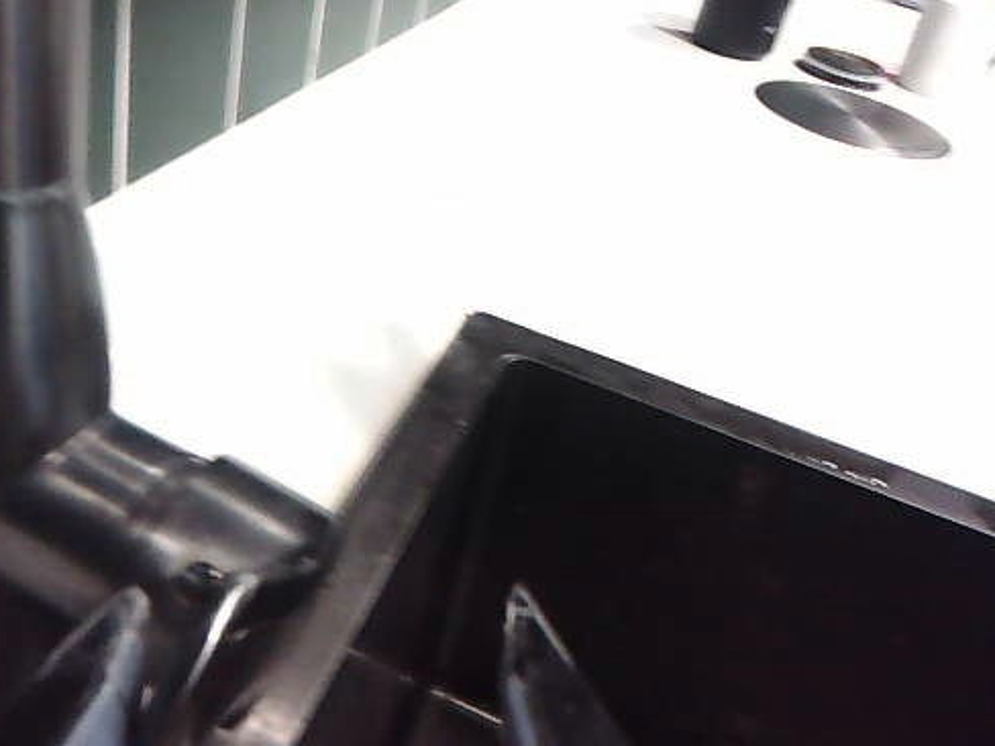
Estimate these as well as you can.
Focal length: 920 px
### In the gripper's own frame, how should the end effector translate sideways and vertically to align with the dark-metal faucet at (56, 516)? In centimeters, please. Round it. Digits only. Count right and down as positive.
(-6, 5)

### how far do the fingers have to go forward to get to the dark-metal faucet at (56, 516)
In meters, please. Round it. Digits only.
0.06

